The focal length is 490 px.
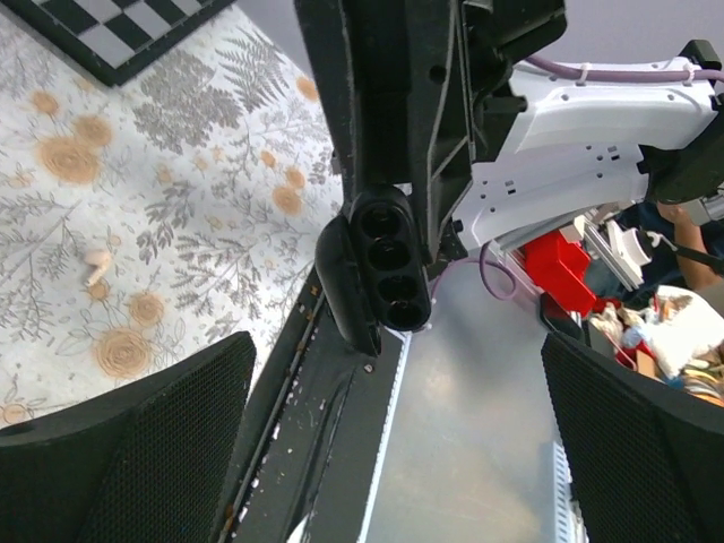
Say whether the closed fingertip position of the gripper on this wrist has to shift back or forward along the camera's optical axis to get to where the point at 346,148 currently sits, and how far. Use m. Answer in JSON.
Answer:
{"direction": "forward", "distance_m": 0.064}

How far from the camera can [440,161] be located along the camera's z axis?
0.222 metres

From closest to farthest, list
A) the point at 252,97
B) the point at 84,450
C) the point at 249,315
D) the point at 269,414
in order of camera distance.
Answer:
the point at 84,450, the point at 269,414, the point at 249,315, the point at 252,97

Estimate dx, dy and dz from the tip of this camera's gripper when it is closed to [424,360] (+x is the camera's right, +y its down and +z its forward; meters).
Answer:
(0.071, 0.095, 0.477)

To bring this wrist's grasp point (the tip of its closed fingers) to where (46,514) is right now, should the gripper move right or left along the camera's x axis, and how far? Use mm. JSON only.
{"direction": "left", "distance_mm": 52}

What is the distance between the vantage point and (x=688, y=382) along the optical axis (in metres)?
3.006

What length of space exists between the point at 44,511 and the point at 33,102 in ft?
1.536

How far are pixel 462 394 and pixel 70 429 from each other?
24.19 inches

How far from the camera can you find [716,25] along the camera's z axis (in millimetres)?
601

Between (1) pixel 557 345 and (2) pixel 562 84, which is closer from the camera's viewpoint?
(1) pixel 557 345

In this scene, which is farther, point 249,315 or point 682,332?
point 682,332

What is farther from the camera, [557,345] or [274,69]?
[274,69]

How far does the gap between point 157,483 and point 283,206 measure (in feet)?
1.639

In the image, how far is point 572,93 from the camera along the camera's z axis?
0.357 meters

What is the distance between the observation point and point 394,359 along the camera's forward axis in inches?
23.10

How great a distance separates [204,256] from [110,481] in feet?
1.366

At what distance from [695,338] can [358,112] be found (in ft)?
11.927

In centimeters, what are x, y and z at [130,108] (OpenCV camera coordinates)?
(-22.3, -15.9, 49.4)

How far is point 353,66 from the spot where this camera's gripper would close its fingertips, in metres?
0.129

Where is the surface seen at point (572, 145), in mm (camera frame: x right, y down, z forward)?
(211, -126, 469)

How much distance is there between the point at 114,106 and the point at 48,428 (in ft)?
1.571

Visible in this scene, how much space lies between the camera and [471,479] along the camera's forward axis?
23.14 inches

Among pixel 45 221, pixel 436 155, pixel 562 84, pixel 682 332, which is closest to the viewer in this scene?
pixel 436 155

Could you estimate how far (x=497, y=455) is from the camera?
0.641 metres

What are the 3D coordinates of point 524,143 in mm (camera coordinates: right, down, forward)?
(127, -100, 368)

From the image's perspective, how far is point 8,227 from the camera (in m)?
0.378

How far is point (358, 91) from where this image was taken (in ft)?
0.712
